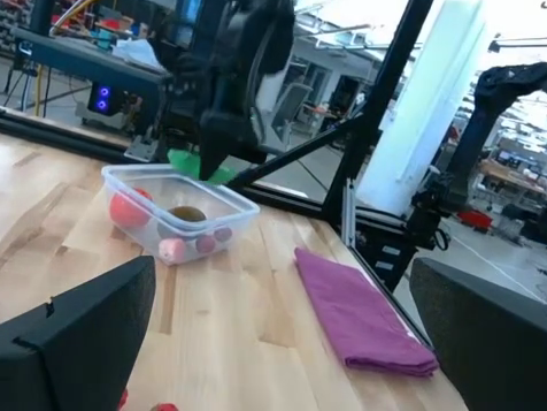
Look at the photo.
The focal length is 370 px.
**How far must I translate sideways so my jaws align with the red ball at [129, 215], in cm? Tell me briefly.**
Best guess: 17.1 cm left.

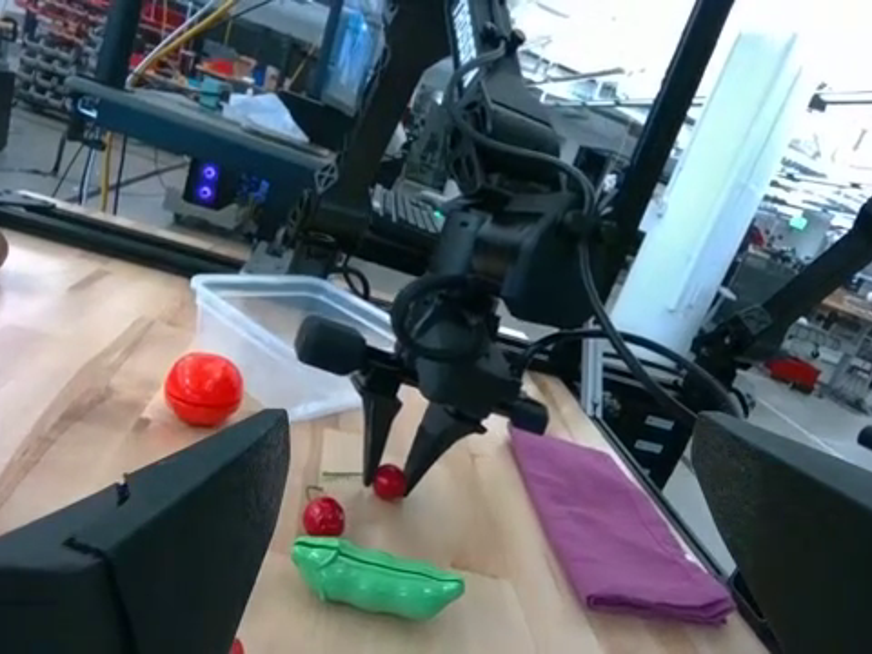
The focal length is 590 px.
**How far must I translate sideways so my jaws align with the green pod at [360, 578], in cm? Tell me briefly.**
Best guess: 5.4 cm left.

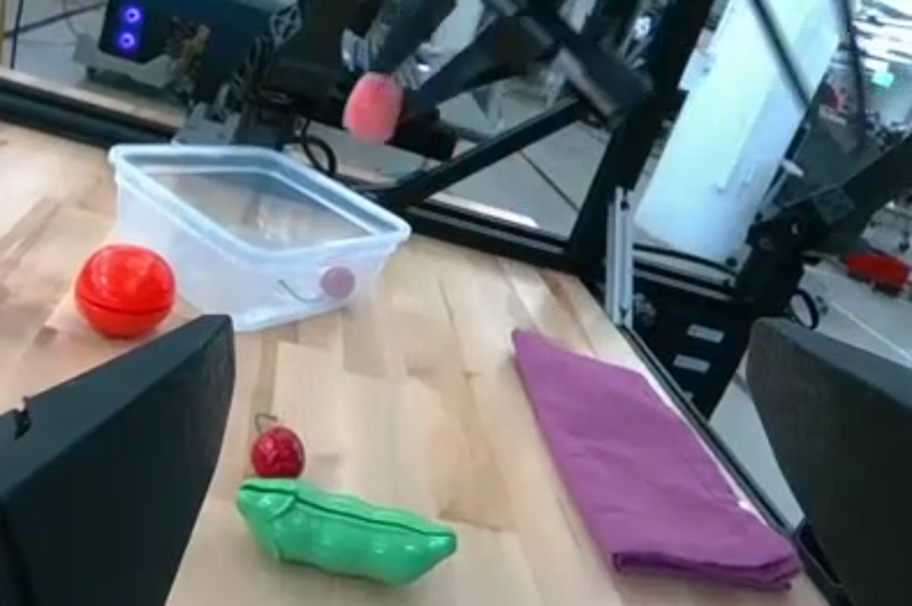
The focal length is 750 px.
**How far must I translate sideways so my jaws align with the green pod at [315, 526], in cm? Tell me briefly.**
Best guess: 5.8 cm left.

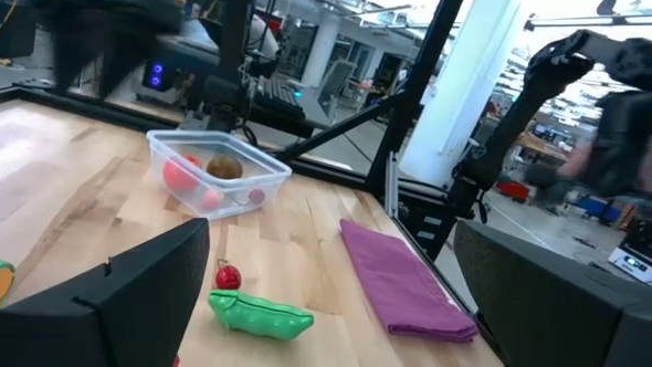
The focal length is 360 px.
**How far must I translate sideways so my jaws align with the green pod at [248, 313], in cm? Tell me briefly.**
Best guess: 5.8 cm left.

